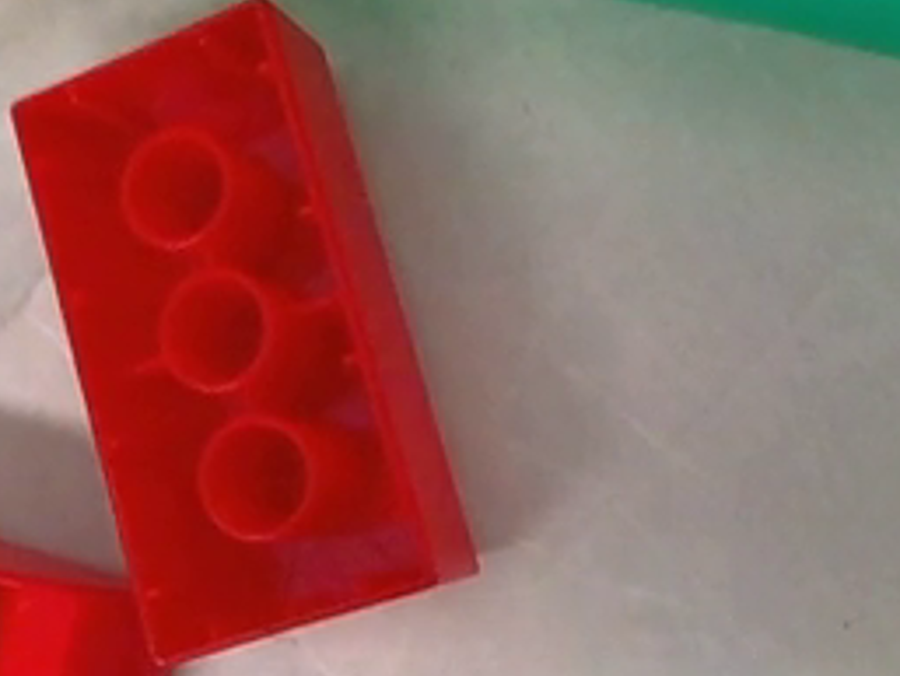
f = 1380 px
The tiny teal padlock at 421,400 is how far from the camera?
The camera can't see the tiny teal padlock from here.
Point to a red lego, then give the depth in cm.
239,323, 14.7 centimetres
